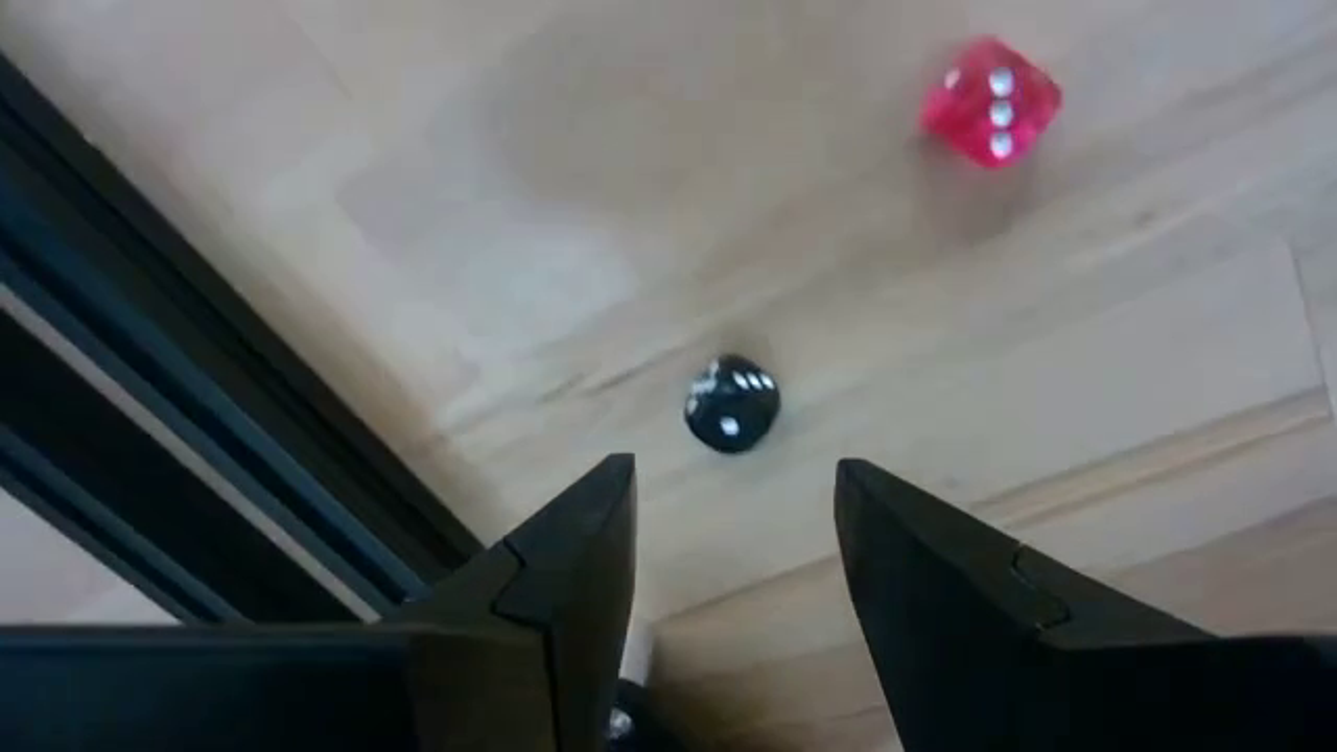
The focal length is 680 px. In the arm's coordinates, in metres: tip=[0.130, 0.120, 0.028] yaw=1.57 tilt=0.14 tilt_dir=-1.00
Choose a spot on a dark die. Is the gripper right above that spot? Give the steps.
Dark die: at (736, 393)
Where the gripper would land: (741, 416)
Offset right in the picture ≈ -0.001 m
Offset up in the picture ≈ 0.004 m
Picture right, in the arm's axes = (cos(yaw), sin(yaw)) = (cos(1.57), sin(1.57)) = (0.001, 1.000)
Picture up, in the arm's axes = (-sin(yaw), cos(yaw)) = (-1.000, 0.001)
Move = offset right × picture right + offset up × picture up = -0.001 × (0.001, 1.000) + 0.004 × (-1.000, 0.001) = (-0.004, -0.001) m
Target = tip + move = (0.130, 0.120) + (-0.004, -0.001) = (0.126, 0.119) m
Distance to move = √((-0.004)² + (-0.001)²) = 0.004 m
Lined up (within 0.02 m)? 0.004 < 0.02, so yes
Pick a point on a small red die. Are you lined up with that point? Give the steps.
Small red die: at (995, 101)
Where the gripper would land: (741, 416)
Offset right in the picture ≈ 0.033 m
Offset up in the picture ≈ 0.059 m
Picture right, in the arm's axes = (cos(yaw), sin(yaw)) = (cos(1.57), sin(1.57)) = (0.001, 1.000)
Picture up, in the arm's axes = (-sin(yaw), cos(yaw)) = (-1.000, 0.001)
Move = offset right × picture right + offset up × picture up = 0.033 × (0.001, 1.000) + 0.059 × (-1.000, 0.001) = (-0.059, 0.033) m
Target = tip + move = (0.130, 0.120) + (-0.059, 0.033) = (0.071, 0.153) m
Distance to move = √((-0.059)² + 0.033²) = 0.068 m
Lined up (within 0.02 m)? 0.068 ≥ 0.02, so no
